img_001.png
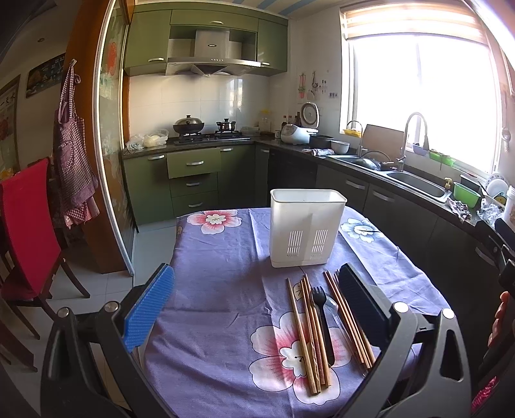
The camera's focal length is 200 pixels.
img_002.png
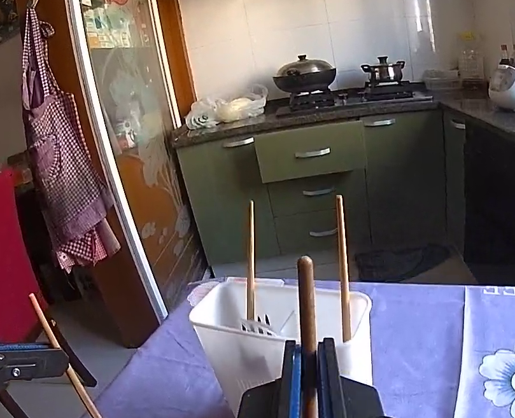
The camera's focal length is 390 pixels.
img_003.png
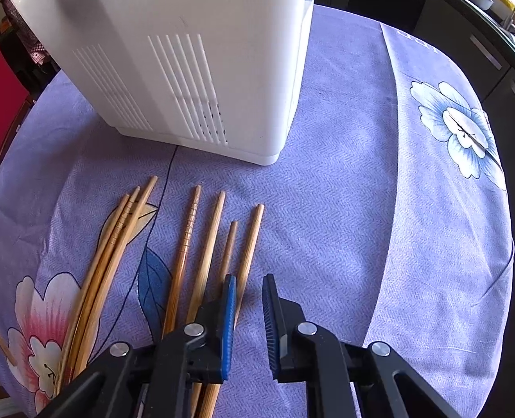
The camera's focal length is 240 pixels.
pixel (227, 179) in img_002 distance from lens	1886 mm.
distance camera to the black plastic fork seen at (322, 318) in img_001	288 mm.
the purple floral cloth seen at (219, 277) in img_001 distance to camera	382 mm.
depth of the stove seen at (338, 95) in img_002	1982 mm.
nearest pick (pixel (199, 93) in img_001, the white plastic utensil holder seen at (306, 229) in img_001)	The white plastic utensil holder seen at (306, 229) in img_001.
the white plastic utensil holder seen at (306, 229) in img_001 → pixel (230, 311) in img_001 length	204 mm.
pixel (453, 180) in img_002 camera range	1645 mm.
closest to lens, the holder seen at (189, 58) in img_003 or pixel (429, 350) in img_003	The holder seen at (189, 58) in img_003.
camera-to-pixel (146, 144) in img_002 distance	1629 mm.
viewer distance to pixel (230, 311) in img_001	307 mm.
